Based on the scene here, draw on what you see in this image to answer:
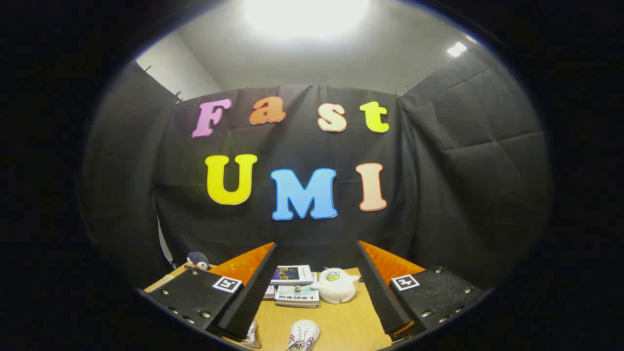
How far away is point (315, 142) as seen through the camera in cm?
92.1

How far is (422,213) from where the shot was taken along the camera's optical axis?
0.793 m

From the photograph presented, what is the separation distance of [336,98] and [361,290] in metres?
1.315

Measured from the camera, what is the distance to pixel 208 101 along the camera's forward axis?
935 mm

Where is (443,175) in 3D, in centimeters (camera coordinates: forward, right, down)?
(68.2, 70.1, -4.2)

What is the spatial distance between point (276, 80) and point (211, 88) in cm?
111.9

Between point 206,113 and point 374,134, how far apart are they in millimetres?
1266

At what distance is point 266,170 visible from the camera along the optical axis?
0.876 meters

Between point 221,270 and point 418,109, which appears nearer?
point 221,270

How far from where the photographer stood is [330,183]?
0.889 m

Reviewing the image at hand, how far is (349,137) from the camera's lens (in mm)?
938

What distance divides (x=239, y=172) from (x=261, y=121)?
398 millimetres

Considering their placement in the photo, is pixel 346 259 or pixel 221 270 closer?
pixel 221 270

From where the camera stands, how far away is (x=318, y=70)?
168.4 cm

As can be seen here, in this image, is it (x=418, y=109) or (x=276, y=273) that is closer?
(x=276, y=273)

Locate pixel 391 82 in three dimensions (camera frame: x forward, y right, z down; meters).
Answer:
(1.662, 1.059, -1.615)

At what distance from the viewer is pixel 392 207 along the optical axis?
89.5cm
